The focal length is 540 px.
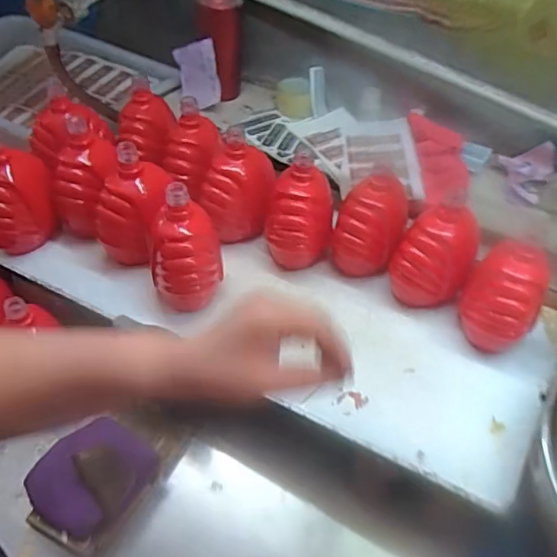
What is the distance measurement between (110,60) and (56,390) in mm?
820

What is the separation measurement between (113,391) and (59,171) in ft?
1.41

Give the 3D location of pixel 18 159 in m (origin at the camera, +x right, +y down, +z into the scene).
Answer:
(-0.332, -0.149, 0.708)

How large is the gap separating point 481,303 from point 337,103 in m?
0.54

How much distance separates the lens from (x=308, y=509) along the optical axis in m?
0.67

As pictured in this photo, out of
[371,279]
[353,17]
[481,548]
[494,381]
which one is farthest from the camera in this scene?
[353,17]

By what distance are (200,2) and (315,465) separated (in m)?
0.73

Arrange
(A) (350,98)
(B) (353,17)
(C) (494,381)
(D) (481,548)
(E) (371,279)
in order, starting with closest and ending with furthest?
(D) (481,548)
(C) (494,381)
(E) (371,279)
(B) (353,17)
(A) (350,98)

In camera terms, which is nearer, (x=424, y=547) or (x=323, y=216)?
(x=424, y=547)

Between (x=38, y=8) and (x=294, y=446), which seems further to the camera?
(x=38, y=8)

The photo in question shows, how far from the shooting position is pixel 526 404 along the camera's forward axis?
2.097 feet

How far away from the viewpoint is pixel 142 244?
71.6 centimetres

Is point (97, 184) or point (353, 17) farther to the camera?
point (353, 17)

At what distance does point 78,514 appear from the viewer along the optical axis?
59.0 cm

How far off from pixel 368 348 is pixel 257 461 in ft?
0.70

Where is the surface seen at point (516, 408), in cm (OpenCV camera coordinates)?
(28.2, 15.6, 63.3)

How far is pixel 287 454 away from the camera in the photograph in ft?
2.30

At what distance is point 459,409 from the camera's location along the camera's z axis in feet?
2.06

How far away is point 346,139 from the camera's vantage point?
944 mm

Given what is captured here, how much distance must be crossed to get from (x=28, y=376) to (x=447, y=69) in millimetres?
779

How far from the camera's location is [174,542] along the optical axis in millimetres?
634

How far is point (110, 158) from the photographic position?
736 mm

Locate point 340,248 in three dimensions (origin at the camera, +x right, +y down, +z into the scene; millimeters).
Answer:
(85, -38, 744)
